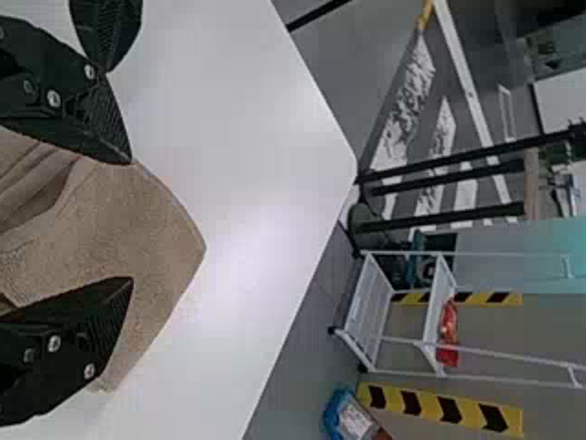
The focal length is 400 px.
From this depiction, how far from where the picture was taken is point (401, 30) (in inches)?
139.60

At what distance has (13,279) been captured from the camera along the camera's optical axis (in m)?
0.281

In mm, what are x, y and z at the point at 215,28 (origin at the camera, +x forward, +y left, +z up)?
(533, 106, 260)

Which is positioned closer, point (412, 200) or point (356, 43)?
point (356, 43)

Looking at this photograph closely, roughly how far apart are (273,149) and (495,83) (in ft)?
24.273

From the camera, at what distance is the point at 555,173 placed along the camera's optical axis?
10315 millimetres

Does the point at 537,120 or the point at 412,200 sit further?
the point at 537,120

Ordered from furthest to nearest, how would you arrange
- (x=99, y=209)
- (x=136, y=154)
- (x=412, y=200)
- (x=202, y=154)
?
(x=412, y=200) > (x=202, y=154) > (x=136, y=154) > (x=99, y=209)

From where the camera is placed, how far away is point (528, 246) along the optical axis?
237.5 centimetres

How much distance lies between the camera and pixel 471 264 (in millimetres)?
2467

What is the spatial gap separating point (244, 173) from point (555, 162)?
38.940 feet

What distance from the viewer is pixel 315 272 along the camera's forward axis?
2.072 metres

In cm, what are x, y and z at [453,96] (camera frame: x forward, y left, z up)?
(456.5, -180.4, 139.9)

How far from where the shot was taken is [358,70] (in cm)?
274.7

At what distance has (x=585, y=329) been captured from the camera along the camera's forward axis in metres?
1.896

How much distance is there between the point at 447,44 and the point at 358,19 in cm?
237.3

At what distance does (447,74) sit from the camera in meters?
4.539

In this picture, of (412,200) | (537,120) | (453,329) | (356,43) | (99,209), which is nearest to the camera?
(99,209)

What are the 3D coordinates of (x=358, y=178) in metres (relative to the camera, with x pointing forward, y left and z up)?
(2.361, -0.378, 0.243)

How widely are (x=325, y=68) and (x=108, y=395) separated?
2311mm

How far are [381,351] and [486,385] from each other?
1.851 ft

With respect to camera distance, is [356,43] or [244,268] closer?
[244,268]

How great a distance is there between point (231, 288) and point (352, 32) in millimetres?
2683
